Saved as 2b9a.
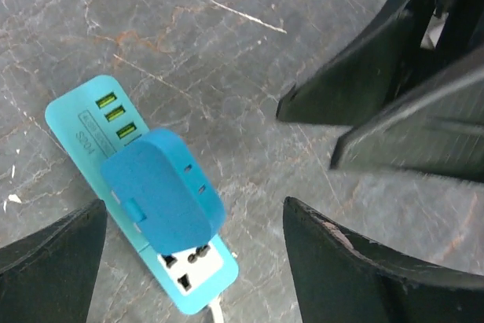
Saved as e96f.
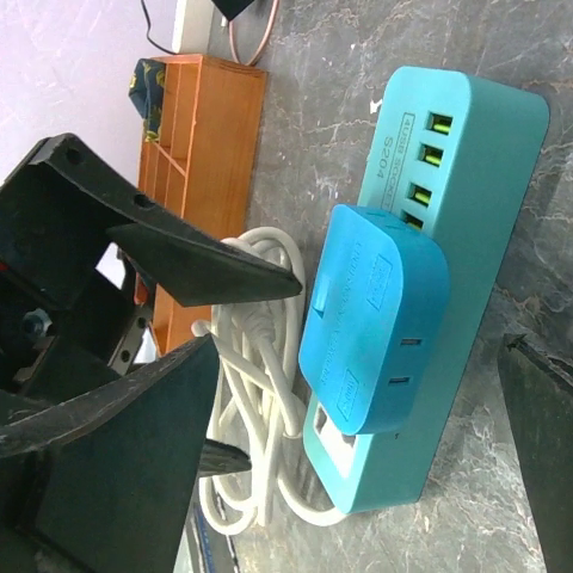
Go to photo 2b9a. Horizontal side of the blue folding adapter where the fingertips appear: right
